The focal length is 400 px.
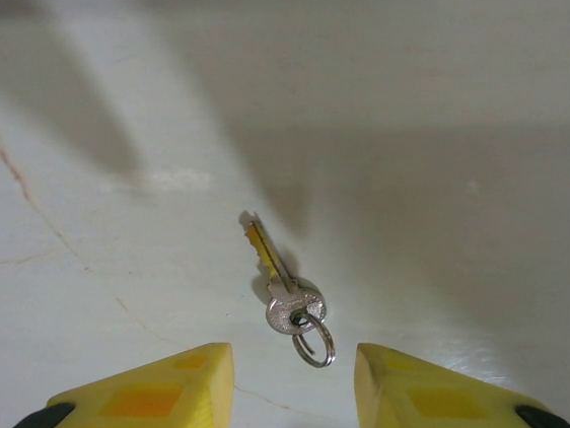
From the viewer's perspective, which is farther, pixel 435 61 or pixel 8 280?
pixel 8 280

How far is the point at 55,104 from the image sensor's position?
0.09 meters

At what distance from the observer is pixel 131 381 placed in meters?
0.07

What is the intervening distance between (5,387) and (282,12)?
0.16 m

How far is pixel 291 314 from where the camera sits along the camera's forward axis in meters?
0.10

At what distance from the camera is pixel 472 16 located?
0.223 feet

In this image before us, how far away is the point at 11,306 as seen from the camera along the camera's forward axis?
0.12 meters

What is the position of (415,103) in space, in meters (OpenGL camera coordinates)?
(0.025, 0.021, -0.076)

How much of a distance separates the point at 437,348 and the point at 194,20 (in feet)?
0.32

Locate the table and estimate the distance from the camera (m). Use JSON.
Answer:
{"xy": [453, 180], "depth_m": 0.083}

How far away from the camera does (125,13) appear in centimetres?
7.5

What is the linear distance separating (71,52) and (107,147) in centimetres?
2.0

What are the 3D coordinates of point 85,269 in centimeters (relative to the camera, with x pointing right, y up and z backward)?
(-5.4, -1.5, -10.8)

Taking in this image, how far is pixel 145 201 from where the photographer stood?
9.5 centimetres

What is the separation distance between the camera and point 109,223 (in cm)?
9.9

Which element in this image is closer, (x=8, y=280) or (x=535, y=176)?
(x=535, y=176)

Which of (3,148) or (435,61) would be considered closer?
(435,61)

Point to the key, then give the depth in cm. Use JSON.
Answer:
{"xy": [286, 291], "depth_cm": 10.0}

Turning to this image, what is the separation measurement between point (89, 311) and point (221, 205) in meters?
0.06
